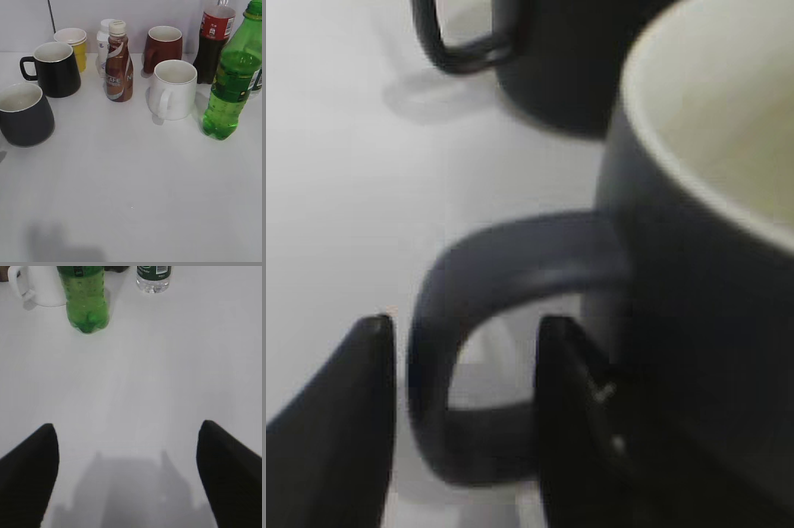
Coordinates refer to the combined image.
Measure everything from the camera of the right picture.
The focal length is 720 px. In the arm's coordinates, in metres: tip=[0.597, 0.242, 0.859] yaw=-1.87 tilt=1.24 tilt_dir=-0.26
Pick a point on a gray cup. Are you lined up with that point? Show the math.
Gray cup: pixel (768, 273)
Spot straight below the gripper: (461, 387)
Offset right in the image: about 0.041 m
Offset up in the image: about -0.009 m (as if seen from straight overhead; perspective puts the point's pixel above the landing spot)
Image right, in the arm's axes = (cos(yaw), sin(yaw)) = (cos(-1.87), sin(-1.87)) = (-0.295, -0.956)
Image up, in the arm's axes = (-sin(yaw), cos(yaw)) = (0.956, -0.295)
Move = offset right * image right + offset up * image up = 0.041 * (-0.295, -0.956) + (-0.009) * (0.956, -0.295) = (-0.021, -0.037) m
Target = tip + move = (0.597, 0.242) + (-0.021, -0.037) = (0.576, 0.205) m
Length of the move = sqrt((-0.021)^2 + (-0.037)^2) = 0.043 m
Lined up (within 0.02 m)? 0.043 >= 0.02, so no
